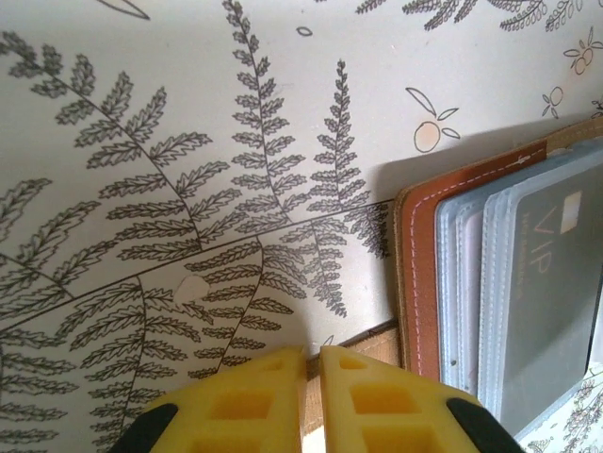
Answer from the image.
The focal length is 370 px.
Is the spot at pixel <276, 385> nearer the camera than the dark card at <556, 282> is? Answer yes or no.
Answer: Yes
Which is farther out, the spot at pixel <84, 149> or the spot at pixel <461, 260>?
Answer: The spot at pixel <461, 260>
Estimate depth: the spot at pixel <462, 233>. (in mm)
Answer: Around 91 millimeters
What depth would a depth sensor at the camera report for the spot at pixel <336, 251> (mm)?
Answer: Around 91 millimeters
Has the spot at pixel <535, 58> got more than 200 millimeters of space between it and the camera? Answer yes or no.
Answer: No
Can you tell how far the spot at pixel <354, 130> is from the camera (mm)?
Answer: Around 84 millimeters
Measure how far the dark card at <556, 282> and the spot at pixel <354, 130> are from each other. (in mm)
Answer: Around 80 millimeters
